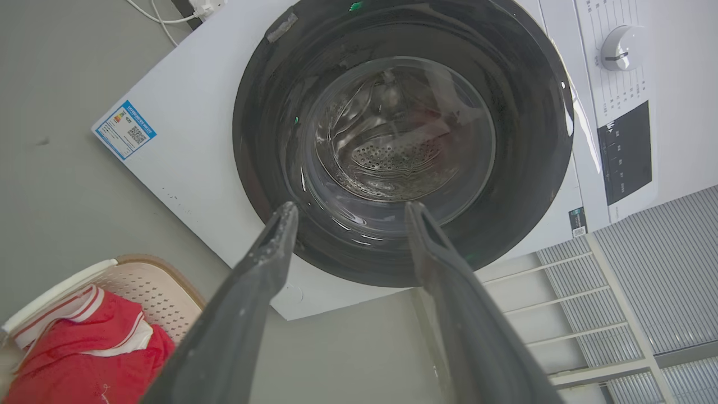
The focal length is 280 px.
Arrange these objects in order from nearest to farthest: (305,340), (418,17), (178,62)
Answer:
(418,17) → (178,62) → (305,340)

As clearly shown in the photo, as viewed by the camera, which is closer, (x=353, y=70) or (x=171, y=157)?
(x=353, y=70)

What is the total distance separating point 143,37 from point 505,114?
80.9 centimetres

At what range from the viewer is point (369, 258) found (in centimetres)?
51.8

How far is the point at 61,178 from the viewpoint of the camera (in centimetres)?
43.9

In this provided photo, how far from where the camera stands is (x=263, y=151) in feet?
1.410

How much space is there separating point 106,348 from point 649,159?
88.8 cm

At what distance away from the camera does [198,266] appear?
23.52 inches

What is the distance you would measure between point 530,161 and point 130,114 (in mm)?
657

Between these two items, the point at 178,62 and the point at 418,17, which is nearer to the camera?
the point at 418,17

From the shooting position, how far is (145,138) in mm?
484

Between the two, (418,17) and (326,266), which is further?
(326,266)

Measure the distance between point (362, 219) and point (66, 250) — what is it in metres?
0.485

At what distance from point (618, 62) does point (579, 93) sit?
0.062 metres

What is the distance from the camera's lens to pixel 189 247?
1.960 feet

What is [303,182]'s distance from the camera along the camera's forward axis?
0.477 metres

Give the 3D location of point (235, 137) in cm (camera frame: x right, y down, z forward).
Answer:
(-19.1, -8.9, 42.9)

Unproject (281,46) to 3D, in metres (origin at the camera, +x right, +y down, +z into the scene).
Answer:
(-0.097, -0.190, 0.349)

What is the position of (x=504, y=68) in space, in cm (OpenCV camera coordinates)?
(18.5, -15.8, 33.9)

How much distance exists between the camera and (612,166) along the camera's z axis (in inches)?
17.63

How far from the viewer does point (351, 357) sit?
918 millimetres

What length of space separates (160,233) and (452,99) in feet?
1.995

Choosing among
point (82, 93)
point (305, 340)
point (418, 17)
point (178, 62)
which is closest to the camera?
point (418, 17)
